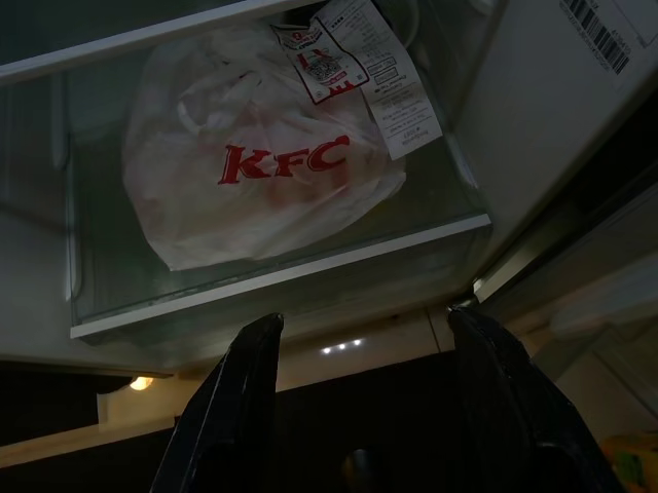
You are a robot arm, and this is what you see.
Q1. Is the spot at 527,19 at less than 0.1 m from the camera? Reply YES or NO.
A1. NO

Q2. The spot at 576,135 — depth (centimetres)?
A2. 23.6 cm

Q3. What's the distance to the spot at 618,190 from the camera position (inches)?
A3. 8.9 in

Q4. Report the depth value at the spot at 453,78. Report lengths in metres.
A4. 0.375 m

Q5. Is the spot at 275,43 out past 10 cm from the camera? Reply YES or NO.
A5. YES

